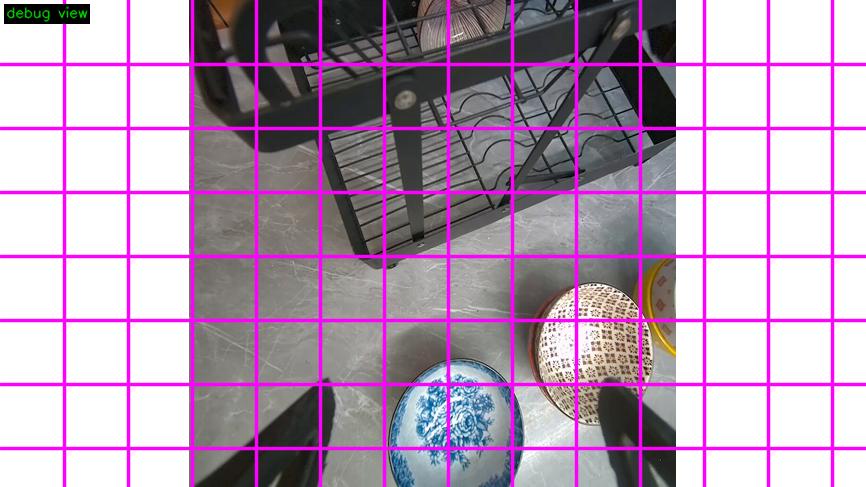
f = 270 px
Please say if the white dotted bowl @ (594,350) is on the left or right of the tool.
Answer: right
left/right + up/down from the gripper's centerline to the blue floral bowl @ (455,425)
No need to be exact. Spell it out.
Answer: left by one centimetre, then down by twenty centimetres
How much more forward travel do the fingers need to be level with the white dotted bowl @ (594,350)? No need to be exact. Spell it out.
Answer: sixteen centimetres
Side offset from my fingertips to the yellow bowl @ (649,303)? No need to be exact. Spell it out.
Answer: right by nineteen centimetres
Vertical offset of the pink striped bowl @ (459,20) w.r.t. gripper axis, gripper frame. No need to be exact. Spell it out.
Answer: up by seventeen centimetres
